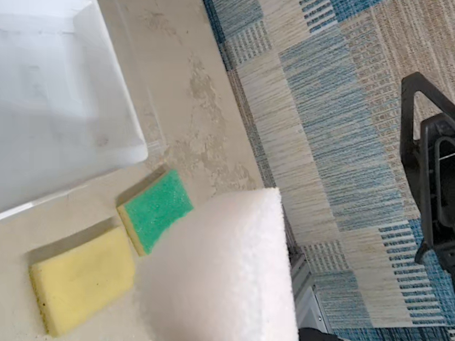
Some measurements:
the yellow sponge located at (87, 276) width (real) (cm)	6.8
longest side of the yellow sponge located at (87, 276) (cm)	10.9
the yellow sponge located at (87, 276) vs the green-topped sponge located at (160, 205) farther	green-topped sponge
